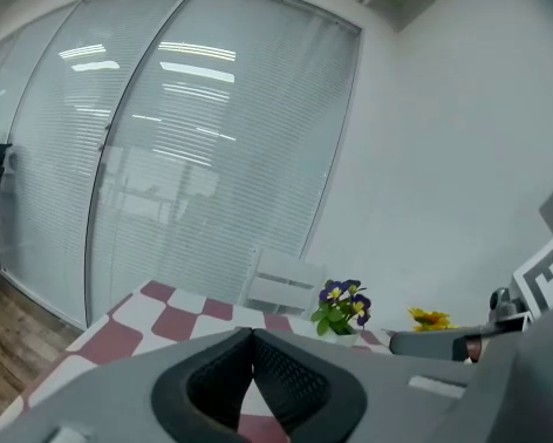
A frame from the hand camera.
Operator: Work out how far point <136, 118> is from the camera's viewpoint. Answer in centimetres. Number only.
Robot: 62.4
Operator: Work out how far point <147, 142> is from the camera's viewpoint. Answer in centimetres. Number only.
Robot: 64.7
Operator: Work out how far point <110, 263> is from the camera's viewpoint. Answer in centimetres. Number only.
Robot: 63.4
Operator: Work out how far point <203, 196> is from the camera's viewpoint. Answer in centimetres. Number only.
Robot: 72.2
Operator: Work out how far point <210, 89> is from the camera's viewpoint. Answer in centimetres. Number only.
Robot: 69.2
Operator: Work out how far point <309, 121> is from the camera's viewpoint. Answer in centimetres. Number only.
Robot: 80.1
